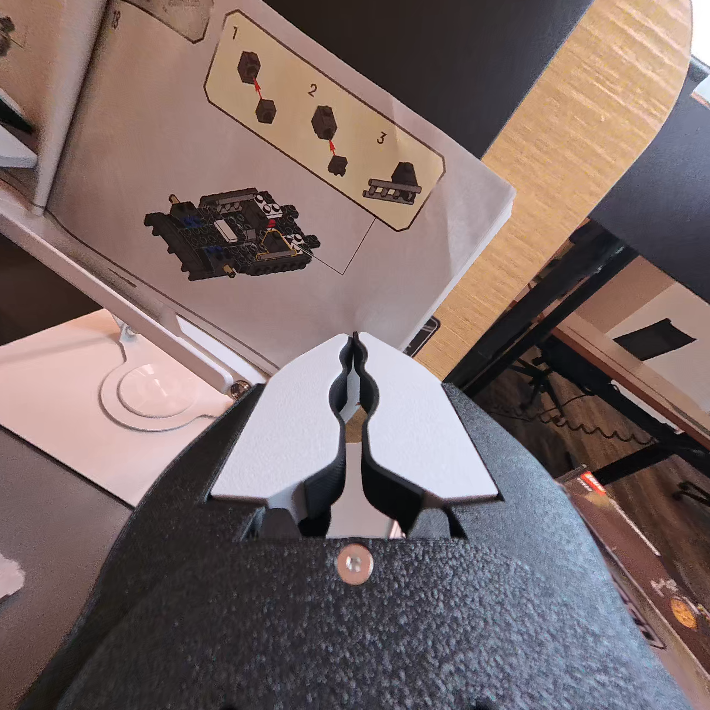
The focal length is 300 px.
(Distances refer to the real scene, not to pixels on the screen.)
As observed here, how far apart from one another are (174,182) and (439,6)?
12.2cm

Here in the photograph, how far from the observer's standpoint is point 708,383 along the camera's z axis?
11.984 ft

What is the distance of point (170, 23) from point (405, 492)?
0.607ft

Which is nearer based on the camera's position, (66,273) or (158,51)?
(158,51)

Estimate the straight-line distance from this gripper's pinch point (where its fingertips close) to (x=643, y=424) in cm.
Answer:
182.8

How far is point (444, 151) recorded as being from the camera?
0.370ft

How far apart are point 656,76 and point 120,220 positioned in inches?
8.64

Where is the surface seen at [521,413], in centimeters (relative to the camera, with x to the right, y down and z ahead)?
(123.1, 43.3, 220.1)

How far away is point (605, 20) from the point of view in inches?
3.99

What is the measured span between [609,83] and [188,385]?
0.346 meters

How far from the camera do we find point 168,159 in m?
0.128

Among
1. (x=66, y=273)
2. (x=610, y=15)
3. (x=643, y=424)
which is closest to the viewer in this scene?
(x=610, y=15)

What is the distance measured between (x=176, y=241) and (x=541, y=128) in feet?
0.516

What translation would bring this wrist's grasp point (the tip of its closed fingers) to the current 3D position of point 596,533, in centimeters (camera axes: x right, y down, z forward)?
(19.4, 15.2, 9.5)

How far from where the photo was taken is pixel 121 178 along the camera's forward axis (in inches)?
5.27

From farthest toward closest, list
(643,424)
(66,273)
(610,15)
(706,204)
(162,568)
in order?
(643,424) > (706,204) > (66,273) > (610,15) > (162,568)

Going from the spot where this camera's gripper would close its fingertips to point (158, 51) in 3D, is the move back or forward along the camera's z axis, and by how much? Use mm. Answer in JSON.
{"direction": "back", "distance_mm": 26}

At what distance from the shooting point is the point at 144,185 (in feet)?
0.436

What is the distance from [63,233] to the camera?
146mm

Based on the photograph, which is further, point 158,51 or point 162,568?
point 158,51

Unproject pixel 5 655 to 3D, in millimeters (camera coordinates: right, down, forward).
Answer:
(-182, 157, 155)

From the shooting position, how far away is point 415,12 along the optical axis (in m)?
0.107

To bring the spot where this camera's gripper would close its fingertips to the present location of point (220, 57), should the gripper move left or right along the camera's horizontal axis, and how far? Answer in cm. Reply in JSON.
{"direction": "left", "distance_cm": 5.1}

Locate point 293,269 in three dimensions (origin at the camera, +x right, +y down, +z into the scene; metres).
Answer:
(-0.027, -0.038, 0.132)

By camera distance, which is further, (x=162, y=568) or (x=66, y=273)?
(x=66, y=273)

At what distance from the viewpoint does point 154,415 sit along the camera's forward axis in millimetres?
262

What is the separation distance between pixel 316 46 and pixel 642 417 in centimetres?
185.6
